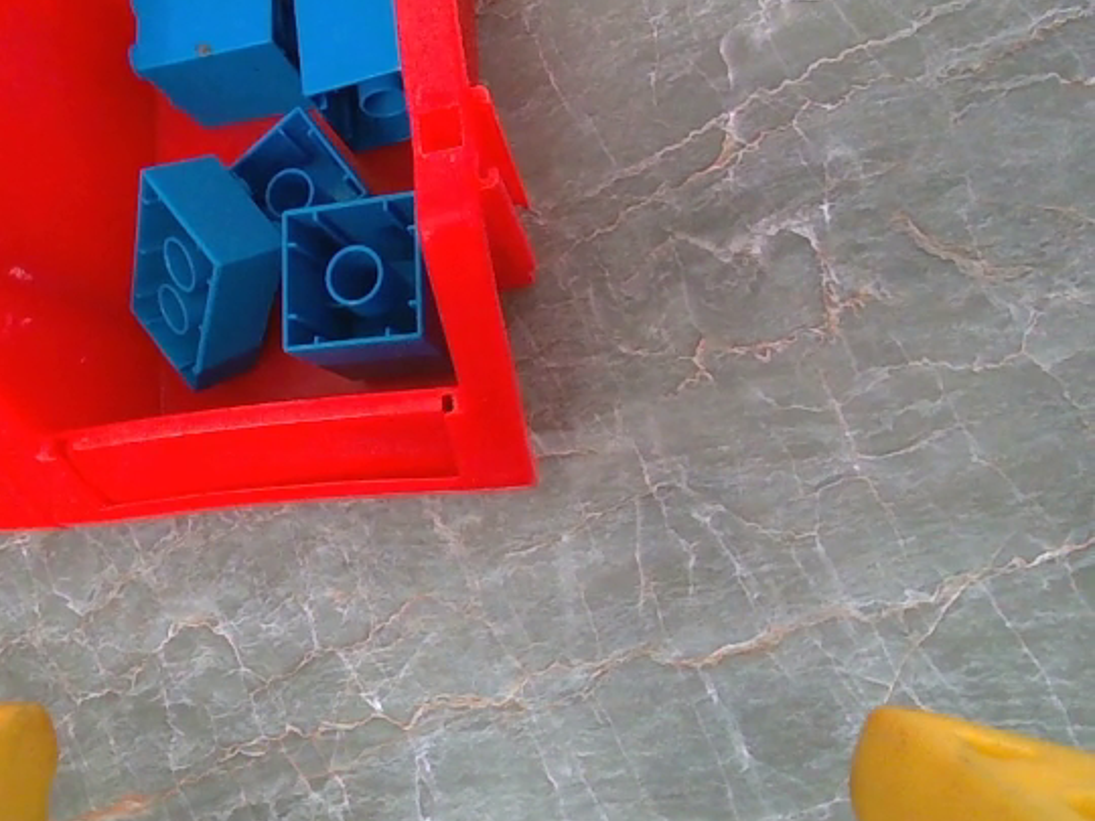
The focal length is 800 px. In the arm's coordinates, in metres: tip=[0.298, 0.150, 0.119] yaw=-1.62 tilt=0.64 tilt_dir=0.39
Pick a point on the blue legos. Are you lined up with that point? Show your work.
Blue legos: at (295, 272)
Where the gripper would land, going straight down: (585, 639)
Offset right in the image ≈ -0.054 m
Offset up in the image ≈ 0.081 m
Image right, in the arm's axes = (cos(yaw), sin(yaw)) = (cos(-1.62), sin(-1.62)) = (-0.049, -0.999)
Image up, in the arm's axes = (-sin(yaw), cos(yaw)) = (0.999, -0.049)
Move = offset right · image right + offset up · image up = -0.054 · (-0.049, -0.999) + 0.081 · (0.999, -0.049) = (0.084, 0.050) m
Goal = tip + move = (0.298, 0.150) + (0.084, 0.050) = (0.382, 0.200) m
Length of the move = √(0.084² + 0.050²) = 0.098 m
Lined up (within 0.02 m)? 0.098 ≥ 0.02, so no
